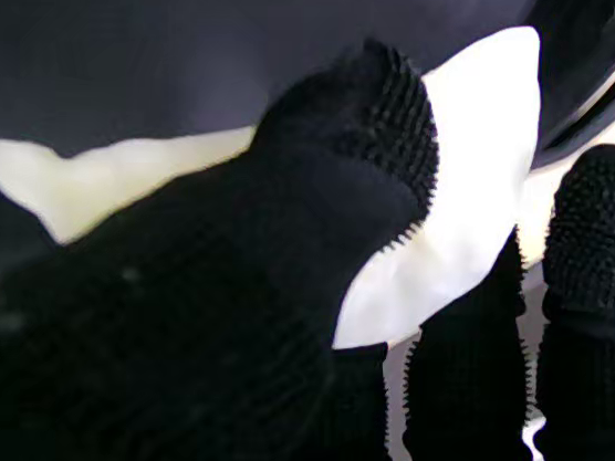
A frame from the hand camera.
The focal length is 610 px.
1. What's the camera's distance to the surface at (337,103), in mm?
Roughly 75 millimeters from the viewpoint.
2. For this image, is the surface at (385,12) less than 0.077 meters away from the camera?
no
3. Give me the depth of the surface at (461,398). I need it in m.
The camera is 0.114 meters from the surface at (461,398).
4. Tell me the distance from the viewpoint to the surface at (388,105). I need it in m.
I'd say 0.076 meters.
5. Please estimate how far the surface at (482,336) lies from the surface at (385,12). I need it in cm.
Just about 11.1 centimeters.
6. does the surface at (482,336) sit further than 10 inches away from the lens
no
